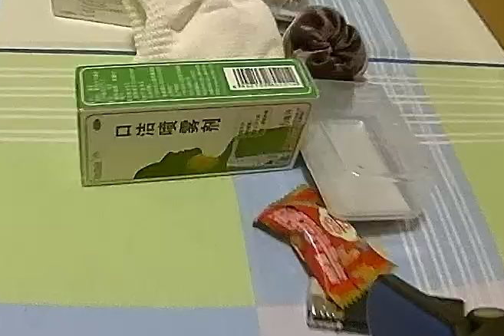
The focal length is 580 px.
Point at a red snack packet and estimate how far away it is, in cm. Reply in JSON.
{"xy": [343, 264], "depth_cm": 25.4}
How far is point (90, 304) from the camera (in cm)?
24.5
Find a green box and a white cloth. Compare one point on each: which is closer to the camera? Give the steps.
Green box: at (147, 119), depth ≈ 26.0 cm
White cloth: at (186, 14), depth ≈ 30.8 cm
Comparison: 26.0 < 30.8
Answer: green box
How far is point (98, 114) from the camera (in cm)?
25.3
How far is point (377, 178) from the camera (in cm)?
30.4
